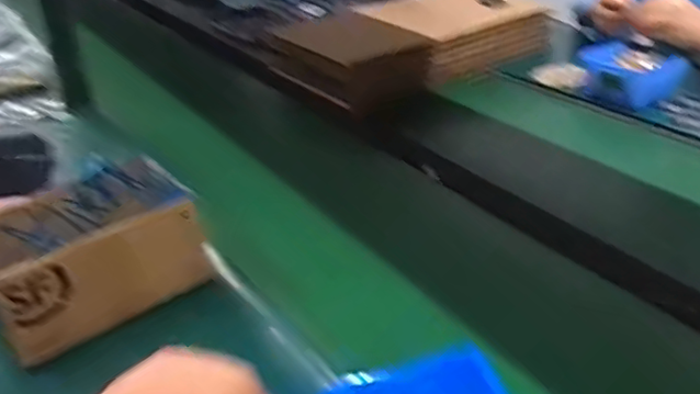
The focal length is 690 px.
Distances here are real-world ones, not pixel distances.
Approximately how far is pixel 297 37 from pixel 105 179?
69.4 centimetres

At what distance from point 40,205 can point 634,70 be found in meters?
0.87

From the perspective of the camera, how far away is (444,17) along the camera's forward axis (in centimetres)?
142.1

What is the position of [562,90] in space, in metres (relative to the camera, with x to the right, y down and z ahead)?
(0.360, -0.180, 1.138)

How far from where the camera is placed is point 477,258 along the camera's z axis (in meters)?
0.96

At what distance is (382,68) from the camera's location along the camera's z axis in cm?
123.7

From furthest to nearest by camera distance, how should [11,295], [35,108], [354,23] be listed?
[354,23] → [35,108] → [11,295]

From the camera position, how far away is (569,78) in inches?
44.64

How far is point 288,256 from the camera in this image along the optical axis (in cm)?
94.5

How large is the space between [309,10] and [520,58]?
0.67 metres

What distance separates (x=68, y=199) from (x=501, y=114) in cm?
72.0

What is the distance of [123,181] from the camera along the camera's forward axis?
0.82 m

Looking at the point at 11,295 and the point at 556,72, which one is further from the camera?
the point at 556,72

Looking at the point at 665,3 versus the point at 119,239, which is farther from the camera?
the point at 665,3

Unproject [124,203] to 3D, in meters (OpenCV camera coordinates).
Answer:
(-0.260, 0.007, 0.828)

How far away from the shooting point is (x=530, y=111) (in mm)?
1161

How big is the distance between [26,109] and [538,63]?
0.93m

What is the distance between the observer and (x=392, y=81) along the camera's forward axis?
49.93 inches

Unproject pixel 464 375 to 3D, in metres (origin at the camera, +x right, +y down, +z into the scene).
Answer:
(0.083, 0.128, 0.498)

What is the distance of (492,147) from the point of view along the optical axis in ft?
3.97

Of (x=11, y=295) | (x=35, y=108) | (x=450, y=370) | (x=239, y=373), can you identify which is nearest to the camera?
(x=239, y=373)

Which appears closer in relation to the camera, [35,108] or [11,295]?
[11,295]

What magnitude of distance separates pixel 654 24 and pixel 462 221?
20.78 inches
